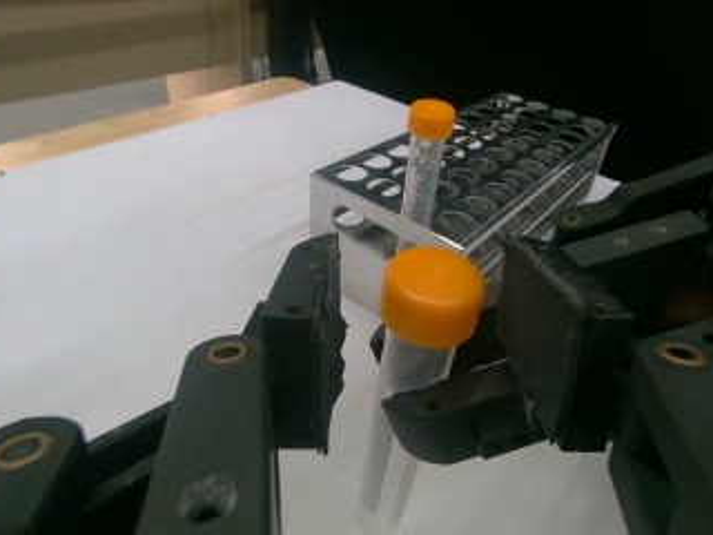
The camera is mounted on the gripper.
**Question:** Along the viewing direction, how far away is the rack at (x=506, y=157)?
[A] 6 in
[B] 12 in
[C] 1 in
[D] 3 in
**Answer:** B

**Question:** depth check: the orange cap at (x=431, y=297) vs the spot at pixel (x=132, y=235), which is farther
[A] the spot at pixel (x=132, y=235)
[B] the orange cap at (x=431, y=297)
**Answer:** A

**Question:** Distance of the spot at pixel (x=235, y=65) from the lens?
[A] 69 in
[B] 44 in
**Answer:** A

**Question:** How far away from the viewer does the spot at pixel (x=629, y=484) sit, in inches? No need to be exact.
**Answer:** 3 in

